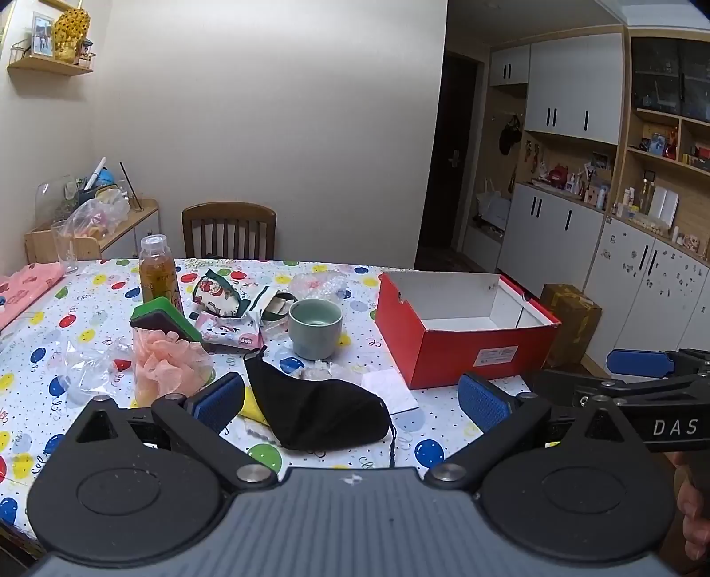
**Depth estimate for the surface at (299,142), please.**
About 53.0 in

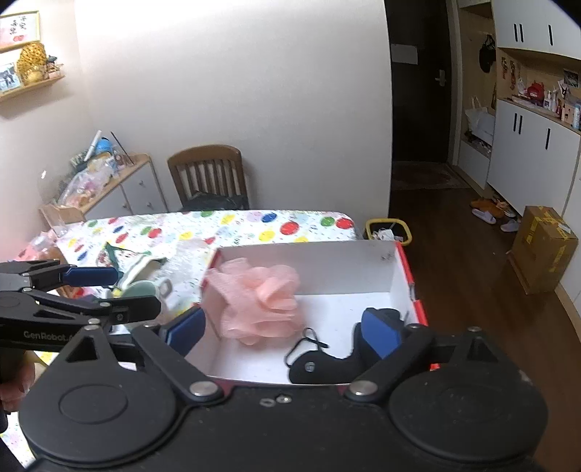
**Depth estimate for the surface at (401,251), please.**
About 13.9 in

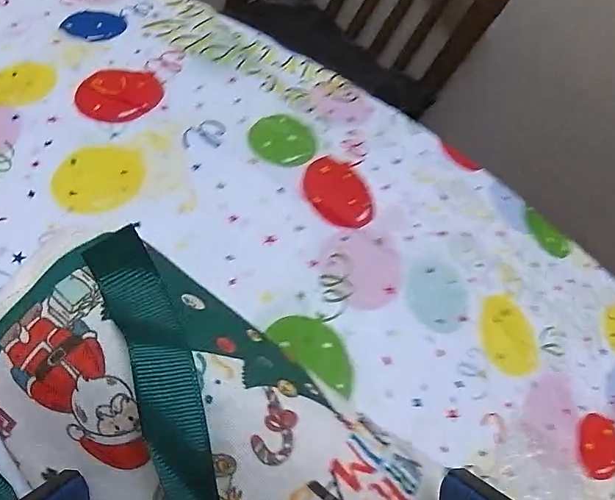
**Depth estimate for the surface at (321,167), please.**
About 11.5 in

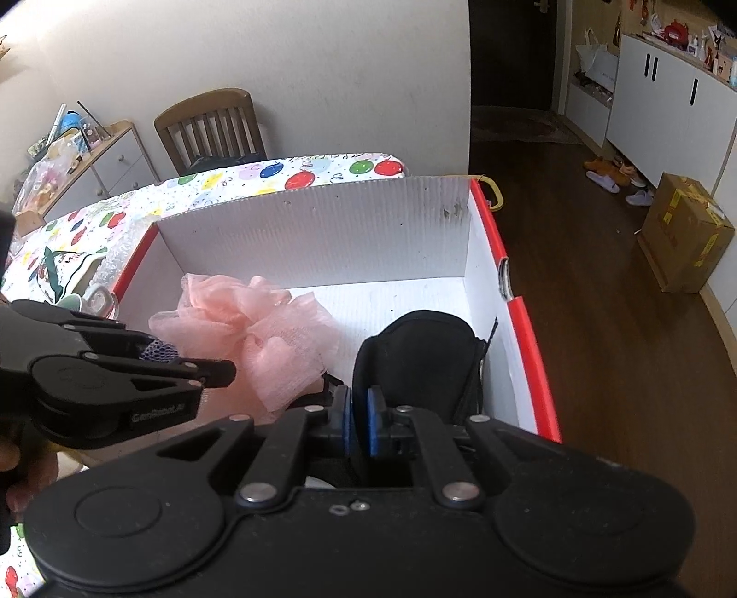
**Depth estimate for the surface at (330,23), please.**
About 30.8 in

